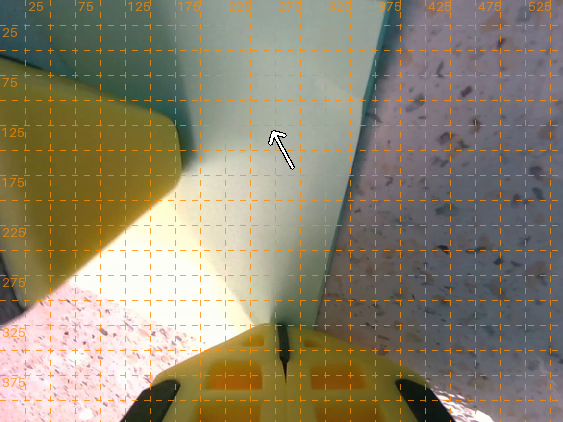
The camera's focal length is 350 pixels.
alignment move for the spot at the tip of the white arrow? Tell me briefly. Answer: 0cm left and 6cm up in the gripper's own frame.
